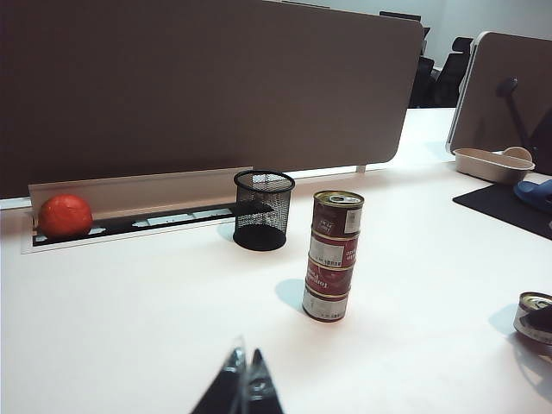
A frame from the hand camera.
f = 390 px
the can located at column 338, row 209 left-right relation to gripper: Right.
the can located at column 338, row 209 camera distance: 39.6 centimetres.
